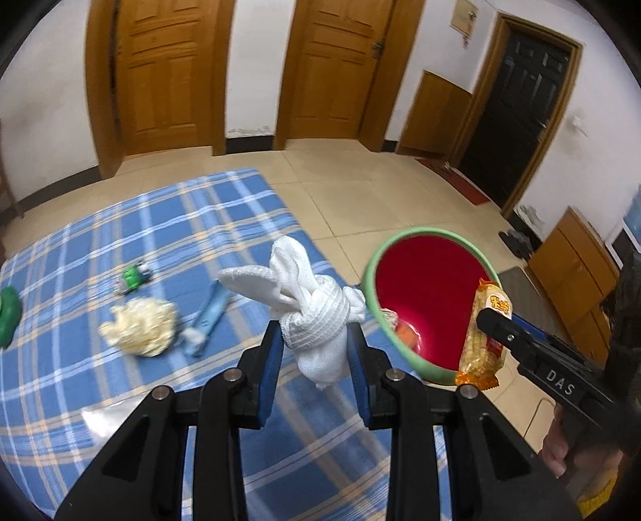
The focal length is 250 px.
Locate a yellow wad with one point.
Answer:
(140, 329)

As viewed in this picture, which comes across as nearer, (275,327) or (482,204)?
(275,327)

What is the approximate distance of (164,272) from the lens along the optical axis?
23.2 cm

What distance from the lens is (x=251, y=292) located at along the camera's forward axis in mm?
113

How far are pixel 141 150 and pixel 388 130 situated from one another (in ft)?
6.95

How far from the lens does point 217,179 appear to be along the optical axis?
0.36 m

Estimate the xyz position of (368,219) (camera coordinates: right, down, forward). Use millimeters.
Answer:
(276, -250, 1307)

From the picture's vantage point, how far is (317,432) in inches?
6.31

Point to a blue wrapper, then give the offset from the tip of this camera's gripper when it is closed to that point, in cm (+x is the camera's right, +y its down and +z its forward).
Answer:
(206, 321), offset (-10.0, 1.6, 7.2)

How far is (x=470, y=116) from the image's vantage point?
1.82 metres

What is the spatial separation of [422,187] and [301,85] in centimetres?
125.0

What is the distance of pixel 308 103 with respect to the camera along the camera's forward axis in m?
1.69

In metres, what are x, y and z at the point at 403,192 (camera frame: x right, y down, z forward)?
(0.607, -0.517, 1.615)

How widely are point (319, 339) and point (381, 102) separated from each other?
7.330ft

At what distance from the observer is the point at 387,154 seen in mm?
2059

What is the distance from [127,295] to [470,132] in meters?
2.94

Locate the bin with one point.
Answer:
(375,309)

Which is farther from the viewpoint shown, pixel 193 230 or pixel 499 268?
pixel 499 268

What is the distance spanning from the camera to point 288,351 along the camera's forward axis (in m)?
0.20

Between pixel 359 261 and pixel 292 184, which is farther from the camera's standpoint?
pixel 292 184
